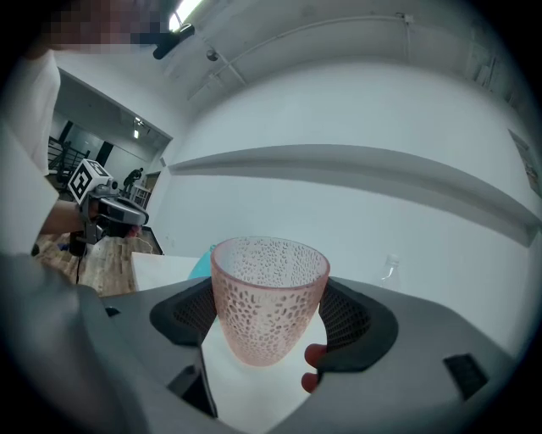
Taking depth into account, what's the distance between the surface at column 217, row 253 and the surface at column 255, row 129? (Unit: cm) A rough figure will do. Answer: 117 centimetres
Can you estimate how far the surface at column 334, row 103 is from the surface at column 214, row 119? (Unit: cm) A rough figure will do. Answer: 179 centimetres
Give the depth of the surface at column 172, row 186 relative to the camera. (Unit: cm) A rough figure will do. Answer: 218 centimetres
Tell me the distance from the viewpoint to the surface at column 251, row 251. (Unit: cm) A rough figure will do. Answer: 10 centimetres
What's the distance between the surface at column 172, row 186 and the surface at column 350, row 282? (Unit: cm) A rough figure will do. Answer: 296 centimetres
From where the camera stands, is the surface at column 255, row 129 or the surface at column 217, row 253 closer? Answer: The surface at column 217, row 253
